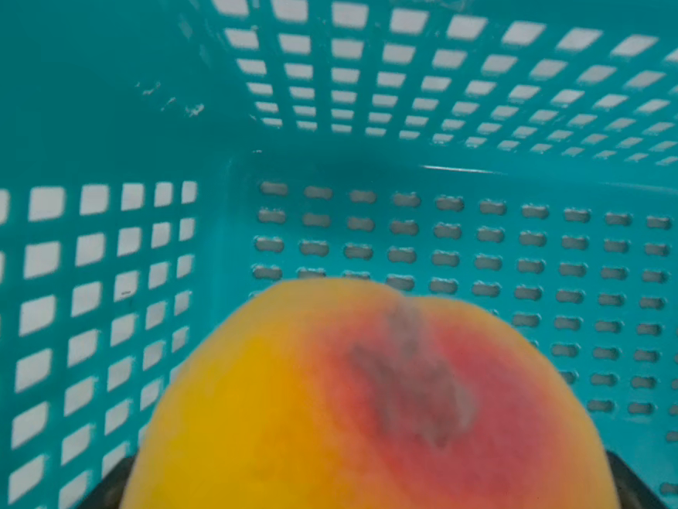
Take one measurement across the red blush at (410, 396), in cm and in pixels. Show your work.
Real span ≈ 3.2 cm
Endpoints: (324, 347), (545, 473)
Span in the image = √((545 − 324)² + (473 − 347)²) = 254 px
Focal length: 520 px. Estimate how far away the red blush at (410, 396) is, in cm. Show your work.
Depth = focal length × real span / span in the image = 520 × 3.2 / 254 = 6.6 cm
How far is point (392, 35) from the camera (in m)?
0.10
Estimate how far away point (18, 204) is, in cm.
9.6
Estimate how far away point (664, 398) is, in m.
0.19
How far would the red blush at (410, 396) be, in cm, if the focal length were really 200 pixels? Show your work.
Depth = focal length × real span / span in the image = 200 × 3.2 / 254 = 2.5 cm
